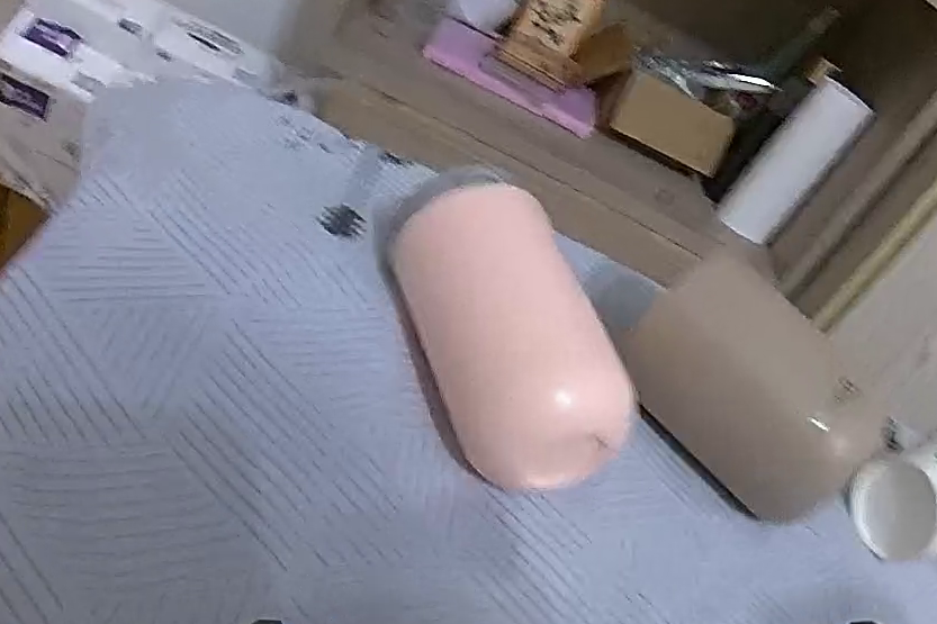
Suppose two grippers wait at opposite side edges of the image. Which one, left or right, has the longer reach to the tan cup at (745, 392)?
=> Left.
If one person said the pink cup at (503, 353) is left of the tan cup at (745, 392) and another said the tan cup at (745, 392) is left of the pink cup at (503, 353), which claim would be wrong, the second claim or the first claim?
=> The second claim.
